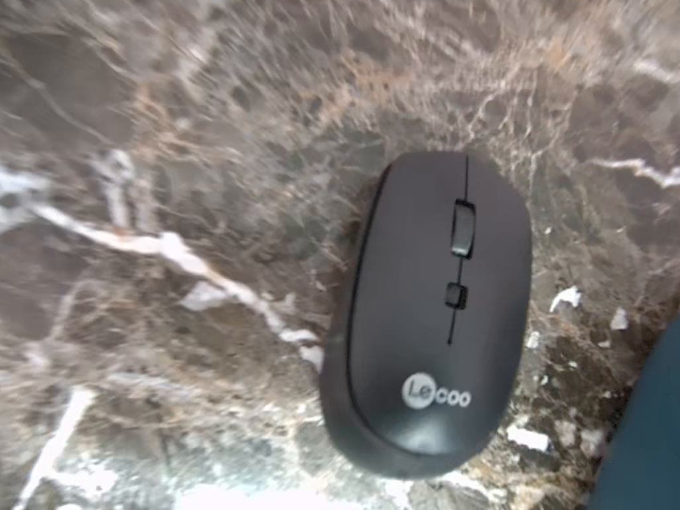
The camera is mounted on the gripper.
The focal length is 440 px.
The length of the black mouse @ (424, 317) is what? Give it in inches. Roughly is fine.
approx. 4in
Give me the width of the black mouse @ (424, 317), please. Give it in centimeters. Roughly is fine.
approx. 6cm
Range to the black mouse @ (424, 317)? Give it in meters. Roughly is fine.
approx. 0.12m
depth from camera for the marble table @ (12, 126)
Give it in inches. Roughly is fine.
approx. 5in
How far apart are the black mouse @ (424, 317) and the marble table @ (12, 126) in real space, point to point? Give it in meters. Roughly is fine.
approx. 0.13m
